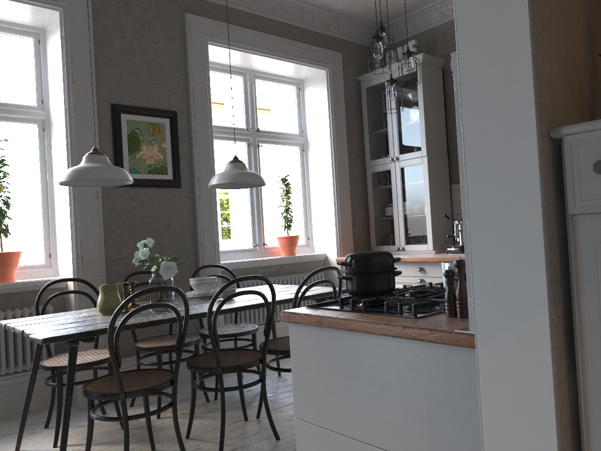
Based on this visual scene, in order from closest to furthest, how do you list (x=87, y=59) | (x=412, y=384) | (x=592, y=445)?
1. (x=592, y=445)
2. (x=412, y=384)
3. (x=87, y=59)

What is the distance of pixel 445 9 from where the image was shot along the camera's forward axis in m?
5.15

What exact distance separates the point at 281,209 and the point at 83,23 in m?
6.27

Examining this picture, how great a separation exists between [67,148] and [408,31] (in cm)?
365

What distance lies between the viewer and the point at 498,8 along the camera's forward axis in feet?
3.57

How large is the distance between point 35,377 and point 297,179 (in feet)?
24.6

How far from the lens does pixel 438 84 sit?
5121 millimetres

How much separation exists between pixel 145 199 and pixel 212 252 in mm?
693

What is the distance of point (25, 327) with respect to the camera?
2586 millimetres

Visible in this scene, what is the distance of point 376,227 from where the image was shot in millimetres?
5463

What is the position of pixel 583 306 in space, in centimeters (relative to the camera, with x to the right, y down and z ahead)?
(51, 16, 102)

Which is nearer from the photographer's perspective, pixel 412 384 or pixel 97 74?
pixel 412 384

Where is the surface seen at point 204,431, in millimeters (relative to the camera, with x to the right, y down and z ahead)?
(-686, 1195, 3011)

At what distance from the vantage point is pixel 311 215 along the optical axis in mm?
5541

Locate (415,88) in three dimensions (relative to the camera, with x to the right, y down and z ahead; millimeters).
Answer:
(897, -1324, 5022)

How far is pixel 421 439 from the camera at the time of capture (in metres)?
1.34

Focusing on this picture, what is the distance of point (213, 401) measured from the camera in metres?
3.56

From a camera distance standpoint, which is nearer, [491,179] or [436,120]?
[491,179]

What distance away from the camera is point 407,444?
1382mm

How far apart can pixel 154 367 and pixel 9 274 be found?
1.19 meters

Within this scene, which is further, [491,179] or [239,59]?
[239,59]

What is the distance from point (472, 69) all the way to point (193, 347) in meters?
3.54

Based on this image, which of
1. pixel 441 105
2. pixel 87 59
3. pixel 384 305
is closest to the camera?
pixel 384 305
